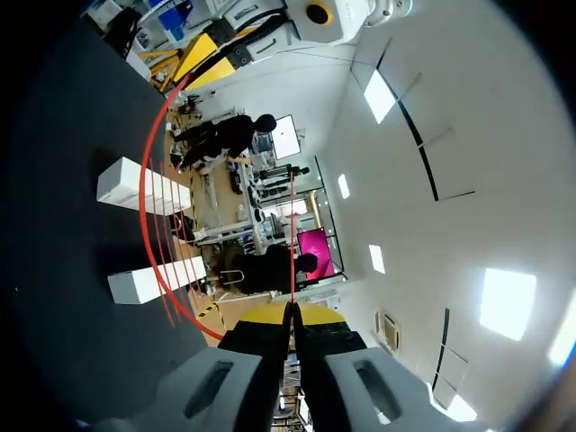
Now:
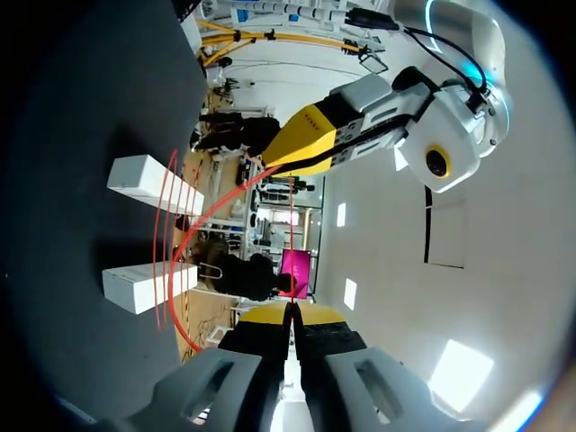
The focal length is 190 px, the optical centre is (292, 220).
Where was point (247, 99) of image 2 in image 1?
[214, 107]
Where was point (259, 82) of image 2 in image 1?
[219, 88]
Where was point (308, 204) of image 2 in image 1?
[309, 188]
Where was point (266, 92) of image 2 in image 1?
[229, 95]
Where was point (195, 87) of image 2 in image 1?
[154, 105]
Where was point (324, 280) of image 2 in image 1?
[348, 254]
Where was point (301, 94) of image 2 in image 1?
[265, 85]
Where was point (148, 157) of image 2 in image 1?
[123, 159]
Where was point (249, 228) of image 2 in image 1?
[256, 223]
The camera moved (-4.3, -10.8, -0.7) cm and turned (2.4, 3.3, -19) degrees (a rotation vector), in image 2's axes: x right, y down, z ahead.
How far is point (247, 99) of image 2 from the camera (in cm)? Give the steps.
In image 1: (214, 107)
Lens distortion: too large to triangulate
Depth ≈ 268.2 cm
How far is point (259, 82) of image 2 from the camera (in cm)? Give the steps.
In image 1: (219, 88)
Lens distortion: too large to triangulate
Depth ≈ 224.5 cm
